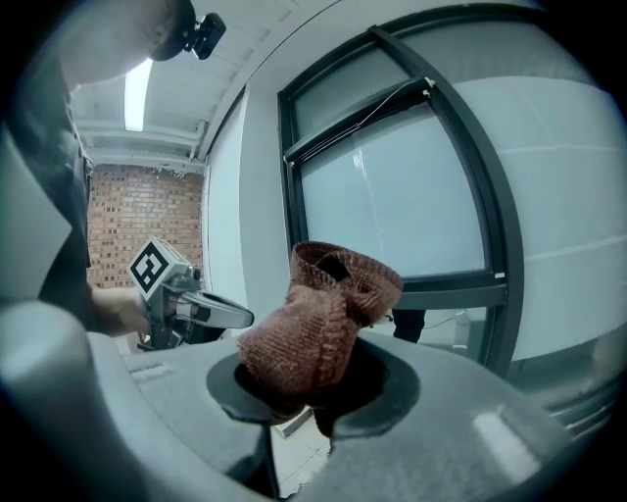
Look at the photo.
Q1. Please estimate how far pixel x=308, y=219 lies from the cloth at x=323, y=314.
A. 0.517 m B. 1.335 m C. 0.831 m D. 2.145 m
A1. C

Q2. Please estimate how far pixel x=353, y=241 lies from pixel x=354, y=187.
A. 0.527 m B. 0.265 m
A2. B

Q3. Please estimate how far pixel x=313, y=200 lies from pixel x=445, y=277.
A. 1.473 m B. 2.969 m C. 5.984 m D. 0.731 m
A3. D

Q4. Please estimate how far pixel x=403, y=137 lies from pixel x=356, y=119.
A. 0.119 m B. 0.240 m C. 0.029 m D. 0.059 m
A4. B

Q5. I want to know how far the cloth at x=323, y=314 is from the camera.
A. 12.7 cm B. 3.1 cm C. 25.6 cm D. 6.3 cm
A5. D

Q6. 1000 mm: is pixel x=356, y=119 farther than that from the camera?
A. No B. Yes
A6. A

